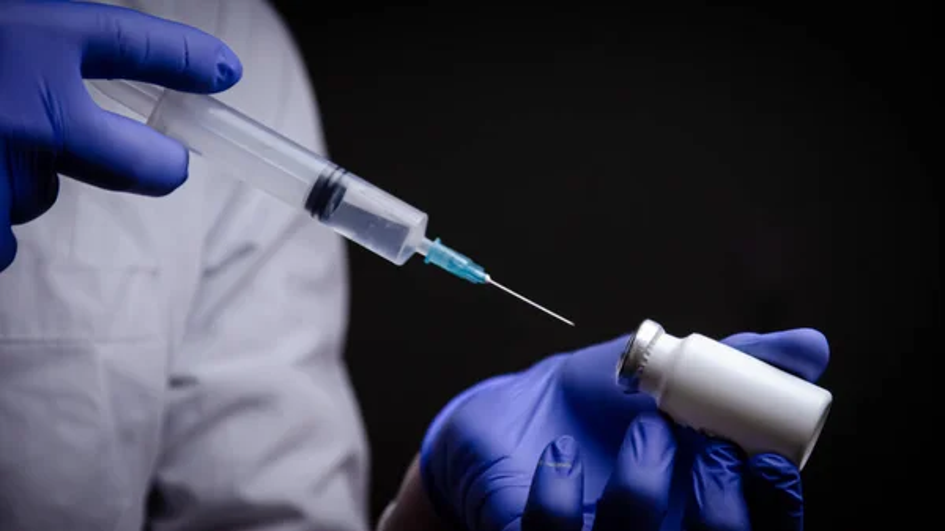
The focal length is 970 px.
How far is the spot at (879, 304) from where the picture was taken?
[a] 23.3 centimeters [b] 37.0 centimeters
Answer:
[b] 37.0 centimeters
How far is the metal crimp cap at (637, 355) from where the picture was taken?
[a] 25.1 centimeters [b] 10.0 centimeters [c] 6.3 centimeters [d] 15.8 centimeters
Answer:
[a] 25.1 centimeters
How far is the syringe at (292, 175) from where the picture was taken?
[a] 27.9 centimeters [b] 43.9 centimeters [c] 69.0 centimeters
Answer:
[a] 27.9 centimeters
How far is the needle tip at (528, 301) from where the picture was taken?
[a] 27.4 centimeters [b] 13.1 centimeters [c] 6.2 centimeters [d] 3.0 centimeters
Answer:
[a] 27.4 centimeters
How far is the white vial at (725, 393) from where the picture was taken?
[a] 12.4 centimeters [b] 3.2 centimeters [c] 24.4 centimeters [d] 6.3 centimeters
Answer:
[c] 24.4 centimeters
